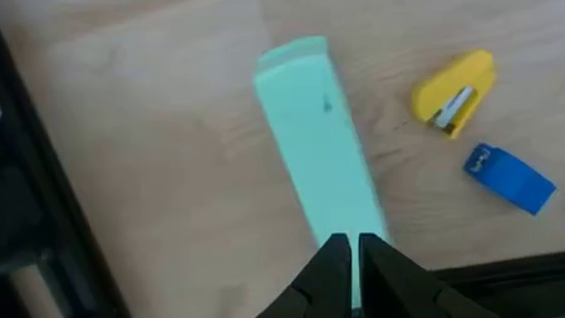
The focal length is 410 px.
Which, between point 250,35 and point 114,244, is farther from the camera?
point 114,244

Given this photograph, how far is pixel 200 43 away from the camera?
0.633ft

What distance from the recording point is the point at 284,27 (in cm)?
18.8

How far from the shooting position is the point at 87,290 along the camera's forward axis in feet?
0.672

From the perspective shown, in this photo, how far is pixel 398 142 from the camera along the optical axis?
194 millimetres

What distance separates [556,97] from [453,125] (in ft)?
0.181

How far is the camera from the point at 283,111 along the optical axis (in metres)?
0.143

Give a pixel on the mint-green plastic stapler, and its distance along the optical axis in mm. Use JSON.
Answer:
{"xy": [322, 135], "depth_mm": 144}

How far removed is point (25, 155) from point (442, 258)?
0.669 ft

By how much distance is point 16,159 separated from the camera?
0.590 ft

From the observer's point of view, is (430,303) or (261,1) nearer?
(430,303)

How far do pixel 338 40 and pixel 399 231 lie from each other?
99 mm

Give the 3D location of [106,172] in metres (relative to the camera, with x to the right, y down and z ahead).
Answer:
(-0.088, 0.007, 0.211)

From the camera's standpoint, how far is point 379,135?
0.194m

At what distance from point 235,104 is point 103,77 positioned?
2.50 inches

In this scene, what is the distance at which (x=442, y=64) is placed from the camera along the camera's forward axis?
0.184m

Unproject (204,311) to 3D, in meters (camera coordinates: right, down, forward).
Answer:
(-0.043, 0.084, 0.224)

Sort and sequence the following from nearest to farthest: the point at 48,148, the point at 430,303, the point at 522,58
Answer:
the point at 430,303 → the point at 522,58 → the point at 48,148
